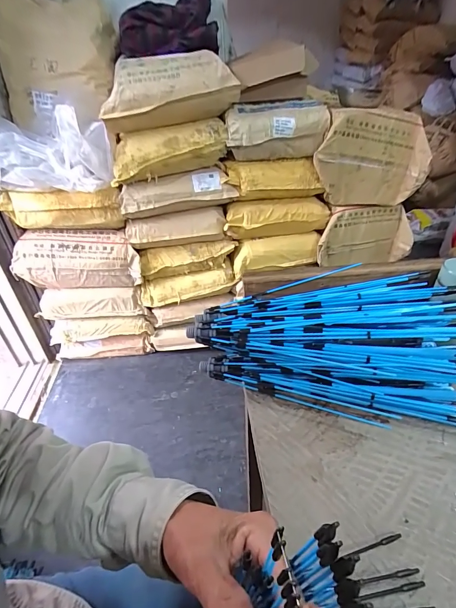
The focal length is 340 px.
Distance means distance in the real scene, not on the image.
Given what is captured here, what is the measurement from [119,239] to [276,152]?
0.670m

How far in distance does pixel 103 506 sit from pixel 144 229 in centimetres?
118.5

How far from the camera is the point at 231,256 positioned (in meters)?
1.428

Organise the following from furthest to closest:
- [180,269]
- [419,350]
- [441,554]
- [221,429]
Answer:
1. [180,269]
2. [221,429]
3. [419,350]
4. [441,554]

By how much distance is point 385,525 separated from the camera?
10.78 inches

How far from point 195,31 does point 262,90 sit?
0.301 m

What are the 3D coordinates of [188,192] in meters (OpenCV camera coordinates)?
(-0.138, -0.399, 1.272)

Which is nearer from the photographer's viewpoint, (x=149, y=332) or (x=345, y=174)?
(x=345, y=174)

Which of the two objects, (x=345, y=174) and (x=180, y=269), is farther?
(x=180, y=269)

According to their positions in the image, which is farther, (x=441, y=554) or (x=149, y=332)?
(x=149, y=332)

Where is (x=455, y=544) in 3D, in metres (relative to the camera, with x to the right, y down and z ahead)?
(0.192, 0.203, 0.257)

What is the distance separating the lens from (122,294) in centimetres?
142.8

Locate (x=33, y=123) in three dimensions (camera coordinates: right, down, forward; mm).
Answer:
(-704, -648, 1328)

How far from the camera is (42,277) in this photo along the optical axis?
131.2 centimetres

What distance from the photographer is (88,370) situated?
1.510 meters

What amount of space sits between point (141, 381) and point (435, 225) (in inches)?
82.80

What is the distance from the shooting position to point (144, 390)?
4.603 feet

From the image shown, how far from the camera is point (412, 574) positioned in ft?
0.790

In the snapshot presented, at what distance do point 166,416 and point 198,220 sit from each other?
2.531 feet

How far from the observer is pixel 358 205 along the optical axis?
1326 mm

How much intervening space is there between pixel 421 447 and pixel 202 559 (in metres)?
0.271

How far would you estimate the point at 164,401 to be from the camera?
135.2 cm

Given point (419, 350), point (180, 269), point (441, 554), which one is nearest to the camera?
point (441, 554)
